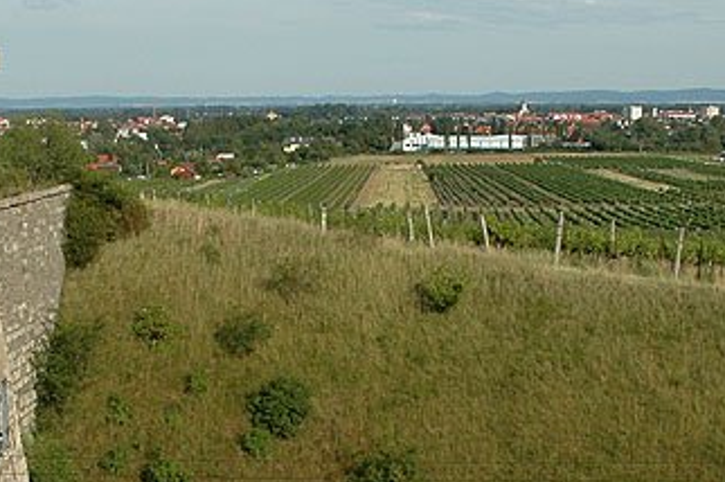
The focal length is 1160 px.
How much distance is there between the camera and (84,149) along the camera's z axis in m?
26.5

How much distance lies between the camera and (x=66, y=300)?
23.8 m

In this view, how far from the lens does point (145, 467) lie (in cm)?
2042

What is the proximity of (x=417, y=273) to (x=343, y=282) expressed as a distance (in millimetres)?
1637

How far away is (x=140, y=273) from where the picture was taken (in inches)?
971

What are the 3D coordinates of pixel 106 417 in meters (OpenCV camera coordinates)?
(-4.82, 3.32, 21.44)

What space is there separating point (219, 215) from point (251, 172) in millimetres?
52907

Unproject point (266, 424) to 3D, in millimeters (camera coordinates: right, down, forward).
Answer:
(-1758, 3361, 20942)

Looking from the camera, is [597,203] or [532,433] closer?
[532,433]

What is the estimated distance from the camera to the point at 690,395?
21.1 metres

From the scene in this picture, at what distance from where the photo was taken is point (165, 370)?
73.5 ft

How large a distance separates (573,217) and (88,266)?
37.8 m

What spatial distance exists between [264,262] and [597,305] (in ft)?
23.7

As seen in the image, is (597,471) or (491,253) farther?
(491,253)

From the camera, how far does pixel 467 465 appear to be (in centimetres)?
2014

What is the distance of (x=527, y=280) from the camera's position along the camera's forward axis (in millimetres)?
24426

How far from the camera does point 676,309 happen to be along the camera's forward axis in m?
23.3

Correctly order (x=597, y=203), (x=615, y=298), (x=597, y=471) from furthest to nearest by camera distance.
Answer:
(x=597, y=203)
(x=615, y=298)
(x=597, y=471)

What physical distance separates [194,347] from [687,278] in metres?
11.9

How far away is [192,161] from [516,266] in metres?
57.3

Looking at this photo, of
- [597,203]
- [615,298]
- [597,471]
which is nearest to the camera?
[597,471]

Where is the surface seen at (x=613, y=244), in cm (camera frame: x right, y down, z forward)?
(692, 13, 3237)

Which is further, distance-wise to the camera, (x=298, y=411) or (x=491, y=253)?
(x=491, y=253)
